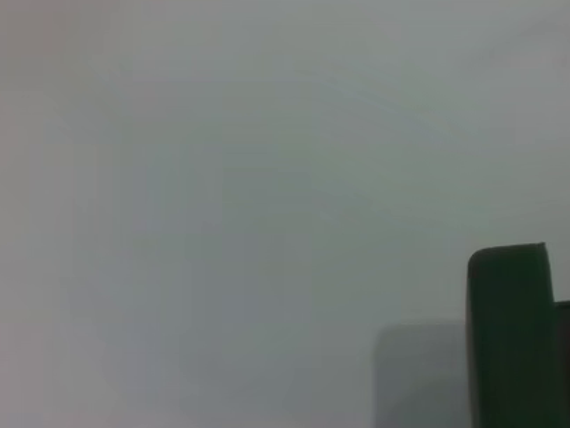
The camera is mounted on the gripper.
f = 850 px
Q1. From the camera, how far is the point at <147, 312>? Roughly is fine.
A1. about 29 centimetres

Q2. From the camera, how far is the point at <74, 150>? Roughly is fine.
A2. about 32 centimetres

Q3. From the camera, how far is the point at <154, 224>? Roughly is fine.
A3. about 30 centimetres

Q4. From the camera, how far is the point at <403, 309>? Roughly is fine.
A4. about 27 centimetres

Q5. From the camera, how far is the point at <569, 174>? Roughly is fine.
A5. about 27 centimetres

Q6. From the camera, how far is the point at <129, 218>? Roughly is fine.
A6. about 31 centimetres

